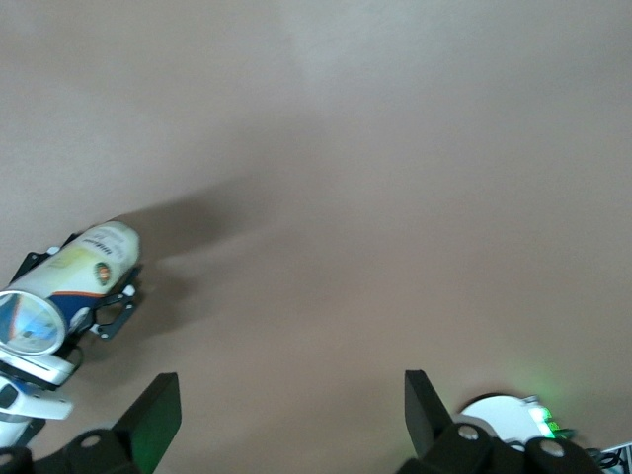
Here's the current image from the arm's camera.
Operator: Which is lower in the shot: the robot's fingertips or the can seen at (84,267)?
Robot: The robot's fingertips are lower in the shot.
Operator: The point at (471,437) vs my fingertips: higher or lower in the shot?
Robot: The point at (471,437) is lower in the shot.
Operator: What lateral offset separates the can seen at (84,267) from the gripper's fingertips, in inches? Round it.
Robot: I'd say 10in to the left.
